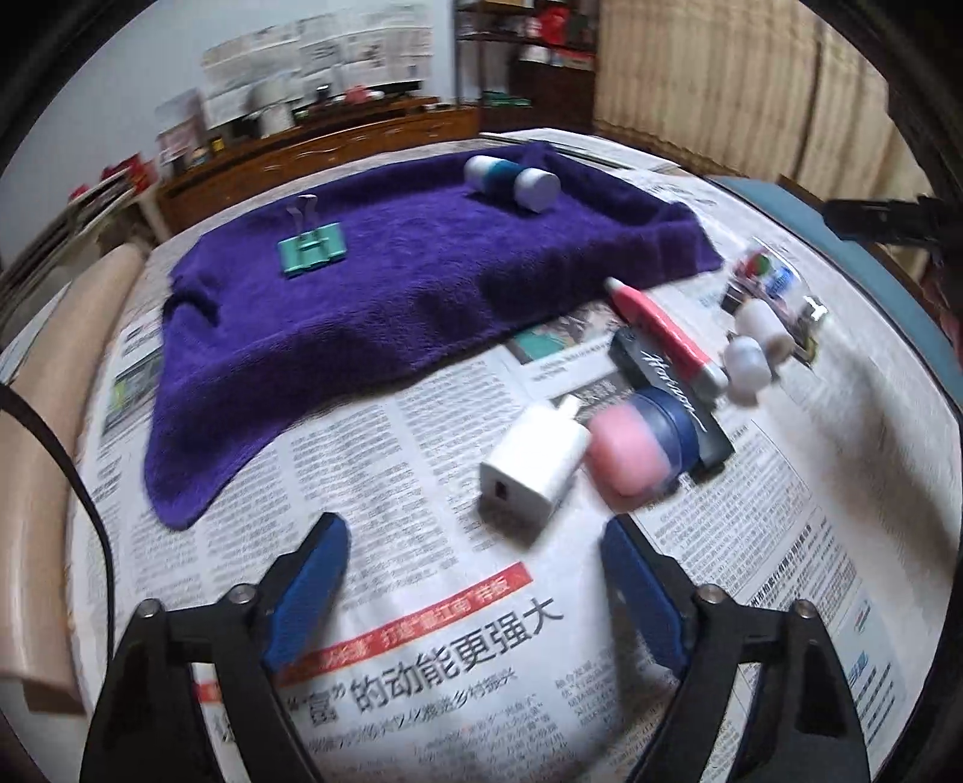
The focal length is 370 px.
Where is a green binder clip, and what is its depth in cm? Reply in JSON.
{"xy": [310, 248], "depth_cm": 21.1}
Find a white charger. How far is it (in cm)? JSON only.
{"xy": [532, 467], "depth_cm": 10.6}
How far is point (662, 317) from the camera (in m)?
0.162
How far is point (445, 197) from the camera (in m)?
0.281
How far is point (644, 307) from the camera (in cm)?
16.7
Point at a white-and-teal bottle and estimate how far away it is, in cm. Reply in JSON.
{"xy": [511, 180], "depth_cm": 24.2}
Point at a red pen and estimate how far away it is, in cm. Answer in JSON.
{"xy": [666, 332], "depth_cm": 15.8}
